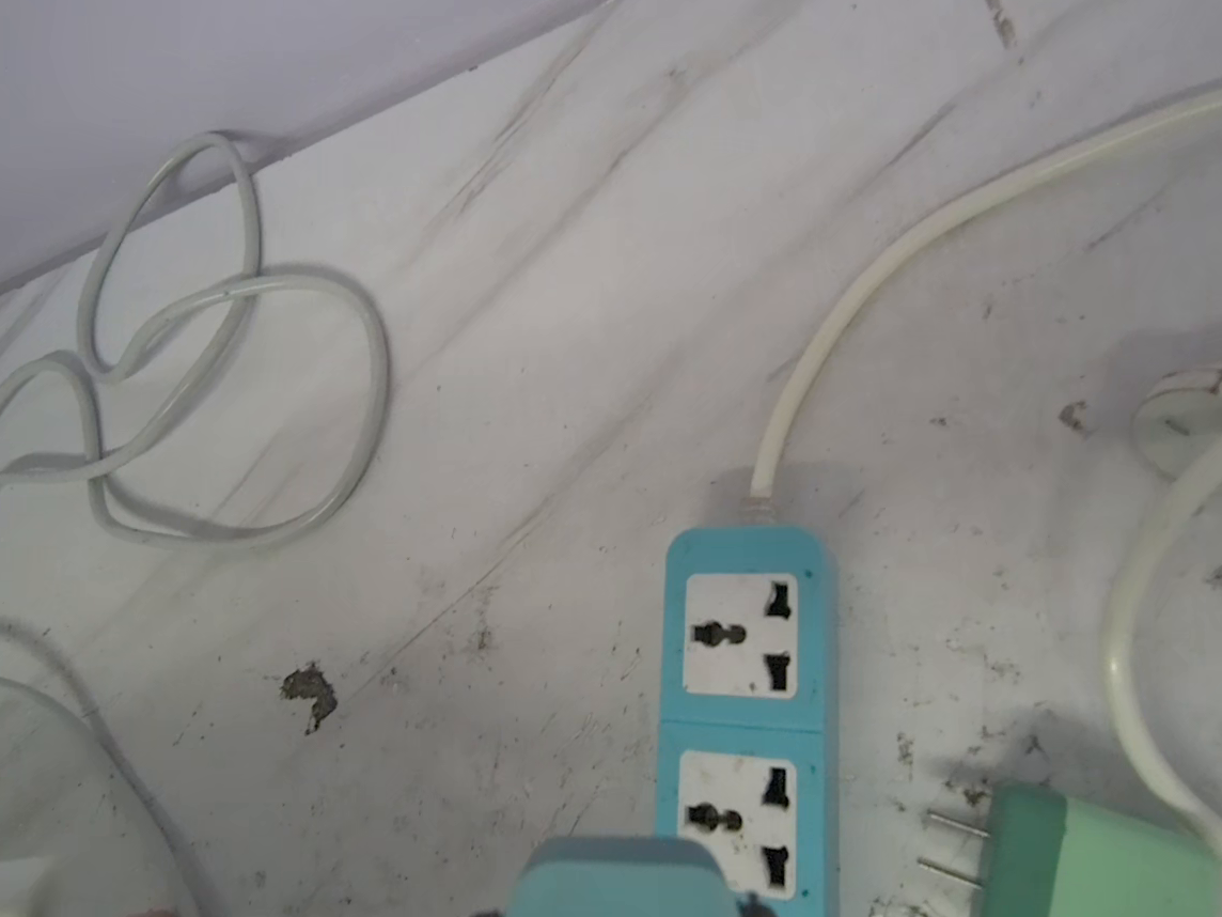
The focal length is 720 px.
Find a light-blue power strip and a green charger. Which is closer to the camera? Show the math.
Light-blue power strip: at (749, 637), depth ≈ 21.3 cm
Green charger: at (1098, 886), depth ≈ 17.4 cm
Compare the depths: 17.4 < 21.3
Answer: green charger
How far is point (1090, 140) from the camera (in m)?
0.23
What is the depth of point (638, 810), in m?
0.25
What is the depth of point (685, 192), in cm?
29.0
